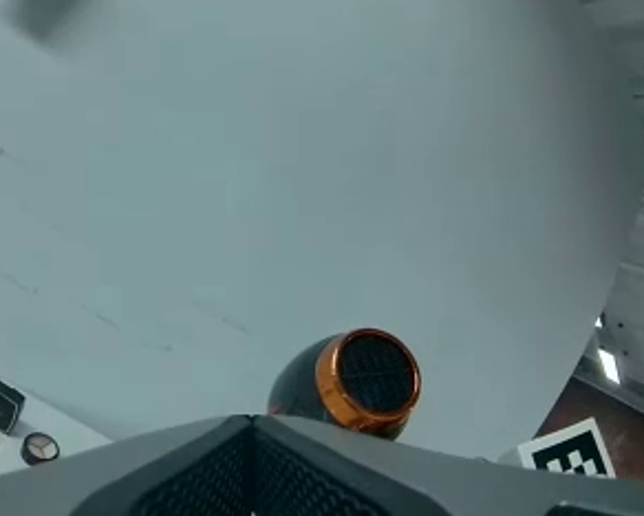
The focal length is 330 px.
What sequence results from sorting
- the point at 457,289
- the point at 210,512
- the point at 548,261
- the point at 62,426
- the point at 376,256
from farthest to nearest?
the point at 548,261 → the point at 457,289 → the point at 376,256 → the point at 62,426 → the point at 210,512

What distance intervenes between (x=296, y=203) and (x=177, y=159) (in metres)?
0.19

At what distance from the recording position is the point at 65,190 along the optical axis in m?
0.35

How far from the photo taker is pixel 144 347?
0.45m

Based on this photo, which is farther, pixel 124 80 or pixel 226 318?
pixel 226 318

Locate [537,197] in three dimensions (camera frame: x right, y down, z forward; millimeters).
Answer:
(574, -155, 827)

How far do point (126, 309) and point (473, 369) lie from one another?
0.85m

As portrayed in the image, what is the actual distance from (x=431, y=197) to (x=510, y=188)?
27.4cm

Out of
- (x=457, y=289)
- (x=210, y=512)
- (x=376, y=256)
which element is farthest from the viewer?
(x=457, y=289)

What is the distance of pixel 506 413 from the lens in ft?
3.47

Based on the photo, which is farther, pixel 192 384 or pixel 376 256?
pixel 376 256

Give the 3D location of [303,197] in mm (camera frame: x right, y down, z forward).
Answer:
(-28, -95, 512)

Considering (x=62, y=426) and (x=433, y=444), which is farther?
(x=433, y=444)

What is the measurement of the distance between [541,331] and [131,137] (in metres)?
1.24

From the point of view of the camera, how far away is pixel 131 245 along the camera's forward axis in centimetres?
40.7

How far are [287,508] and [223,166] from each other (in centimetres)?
43.3

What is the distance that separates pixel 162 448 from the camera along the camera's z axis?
0.256 feet

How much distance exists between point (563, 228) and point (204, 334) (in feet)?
3.46

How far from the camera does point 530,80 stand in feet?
2.39

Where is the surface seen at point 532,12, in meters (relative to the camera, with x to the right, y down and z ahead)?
(0.579, -0.627, 0.701)

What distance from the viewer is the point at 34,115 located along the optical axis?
305mm

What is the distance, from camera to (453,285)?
730 mm

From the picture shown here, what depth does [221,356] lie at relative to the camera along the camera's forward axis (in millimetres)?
510
